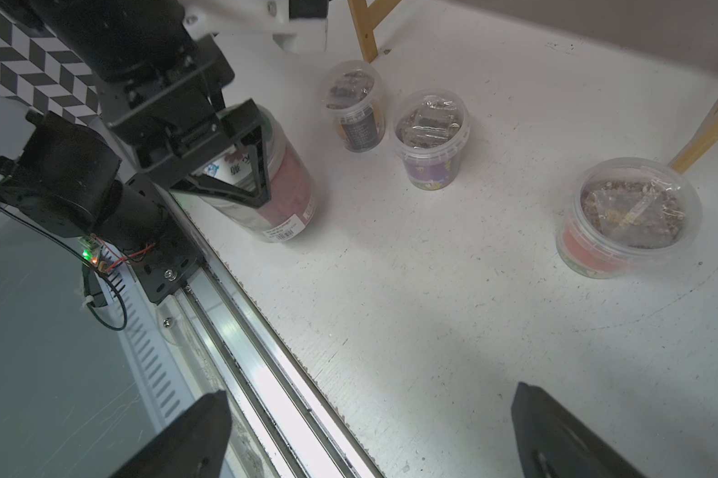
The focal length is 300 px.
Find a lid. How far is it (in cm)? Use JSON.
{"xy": [433, 121], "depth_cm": 26.6}
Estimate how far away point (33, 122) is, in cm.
25.2
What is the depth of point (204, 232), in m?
0.350
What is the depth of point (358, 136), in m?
0.319
